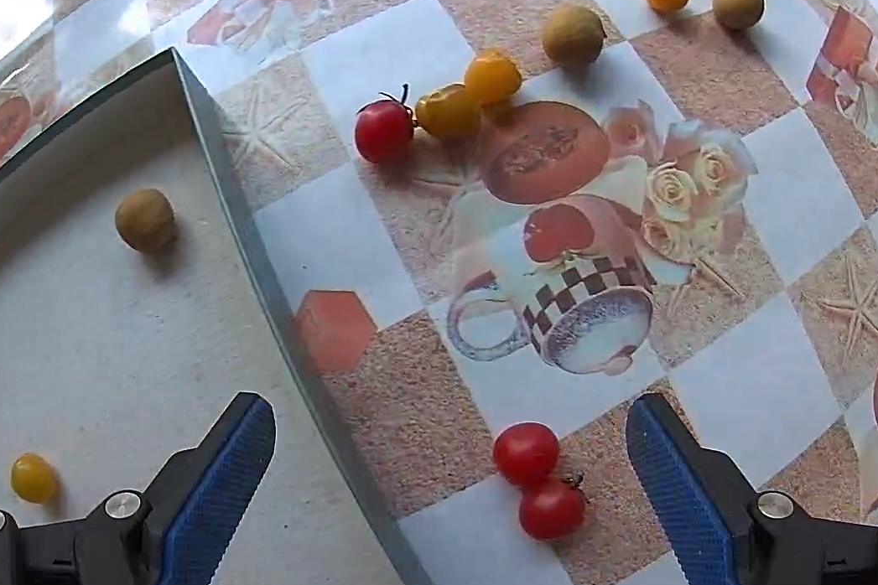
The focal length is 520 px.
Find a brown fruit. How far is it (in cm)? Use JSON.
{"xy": [144, 217], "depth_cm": 17.0}
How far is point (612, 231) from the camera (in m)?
0.188
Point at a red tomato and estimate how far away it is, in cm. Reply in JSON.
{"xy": [527, 447], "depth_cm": 15.5}
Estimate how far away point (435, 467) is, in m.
0.171
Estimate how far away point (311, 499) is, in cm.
16.4
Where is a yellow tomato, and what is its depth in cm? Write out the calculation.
Position in the image: (494, 77)
Edges: (472, 59), (510, 96)
Span in pixels = sqrt((510 - 472)^2 + (96 - 59)^2) = 53 px
Actual span: about 2.0 cm
Depth = focal length * actual span / span in pixels = 520 * 2.0 / 53 = 19.6 cm
